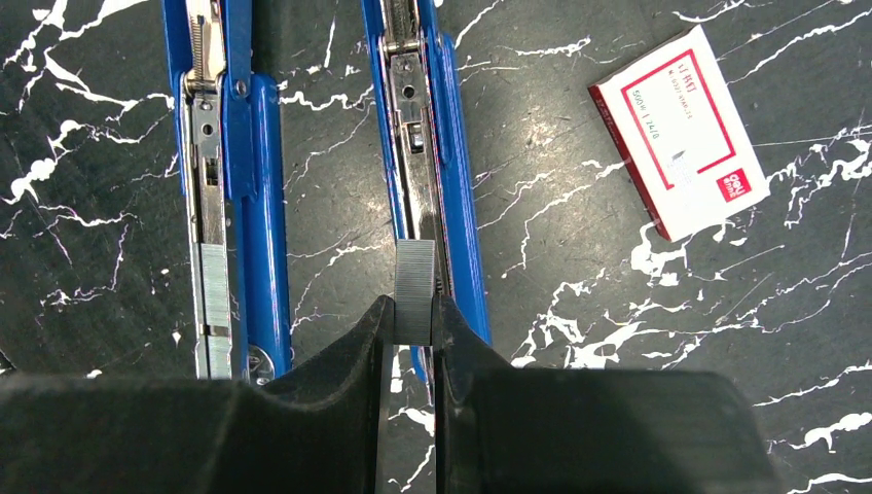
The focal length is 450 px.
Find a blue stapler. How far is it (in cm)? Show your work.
Position in the image: (225, 97)
Edges: (184, 194), (281, 185)
Span in pixels = √((281 - 184)² + (194 - 185)²) = 97 px
Real span ≈ 3.7 cm
Depth = focal length · real span / span in pixels = 450 · 3.7 / 97 = 17.2 cm
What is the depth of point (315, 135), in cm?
18.7
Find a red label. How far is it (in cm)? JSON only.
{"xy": [734, 184], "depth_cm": 16.5}
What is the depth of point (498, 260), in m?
0.194
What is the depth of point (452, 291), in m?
0.181
